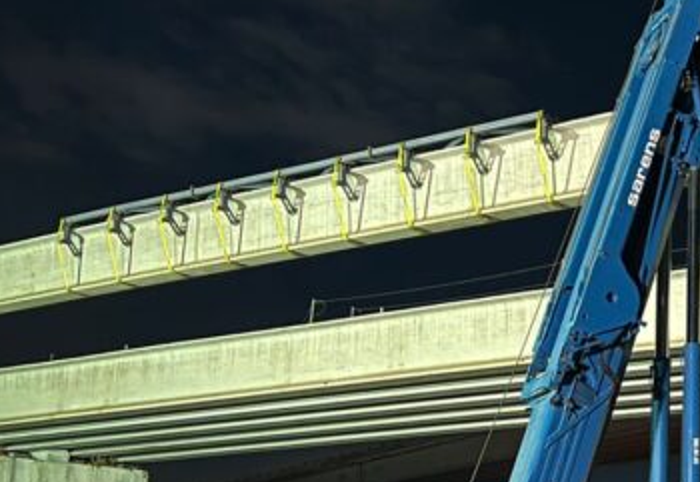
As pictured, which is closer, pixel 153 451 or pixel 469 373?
pixel 469 373

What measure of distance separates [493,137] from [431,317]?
5081 millimetres

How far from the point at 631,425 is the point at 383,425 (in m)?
9.54

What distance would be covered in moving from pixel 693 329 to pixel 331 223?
1692 centimetres

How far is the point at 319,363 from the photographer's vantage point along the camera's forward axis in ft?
121

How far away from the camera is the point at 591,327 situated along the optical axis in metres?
19.5

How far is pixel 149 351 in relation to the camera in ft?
135

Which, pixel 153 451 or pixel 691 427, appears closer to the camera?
pixel 691 427

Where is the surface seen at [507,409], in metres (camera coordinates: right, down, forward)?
(4.68, 5.02, 37.74)

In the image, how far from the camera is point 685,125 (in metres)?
20.8

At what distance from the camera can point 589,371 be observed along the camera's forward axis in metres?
19.7

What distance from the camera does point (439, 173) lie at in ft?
113

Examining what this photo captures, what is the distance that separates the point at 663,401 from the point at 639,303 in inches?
88.4

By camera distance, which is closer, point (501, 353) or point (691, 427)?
point (691, 427)

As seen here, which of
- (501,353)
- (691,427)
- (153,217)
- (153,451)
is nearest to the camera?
(691,427)

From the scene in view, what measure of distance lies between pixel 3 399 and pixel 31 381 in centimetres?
141

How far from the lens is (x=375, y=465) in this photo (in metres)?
72.1

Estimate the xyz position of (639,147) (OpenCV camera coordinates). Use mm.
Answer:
(4658, -1525, 20224)

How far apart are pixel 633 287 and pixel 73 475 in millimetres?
36251

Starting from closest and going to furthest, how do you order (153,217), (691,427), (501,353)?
(691,427), (501,353), (153,217)

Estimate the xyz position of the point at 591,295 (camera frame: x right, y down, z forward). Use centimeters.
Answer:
(375, 84, 1958)

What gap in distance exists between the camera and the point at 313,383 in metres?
36.9

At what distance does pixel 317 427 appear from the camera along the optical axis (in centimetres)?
4294
